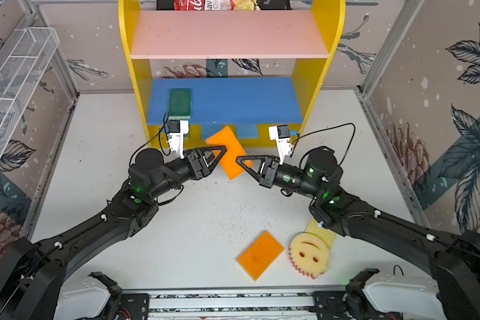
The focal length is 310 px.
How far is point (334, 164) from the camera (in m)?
0.617
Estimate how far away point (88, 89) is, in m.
1.267
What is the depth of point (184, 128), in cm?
71.2
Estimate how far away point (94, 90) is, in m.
1.265
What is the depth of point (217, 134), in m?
0.763
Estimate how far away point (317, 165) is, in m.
0.615
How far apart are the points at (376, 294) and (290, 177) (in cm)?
27.7
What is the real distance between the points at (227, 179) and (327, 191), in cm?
22.7
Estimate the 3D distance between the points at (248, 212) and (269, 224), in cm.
6.8
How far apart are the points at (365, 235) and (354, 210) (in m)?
0.047
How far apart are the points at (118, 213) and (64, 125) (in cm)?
74.2
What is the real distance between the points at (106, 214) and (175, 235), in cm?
36.3
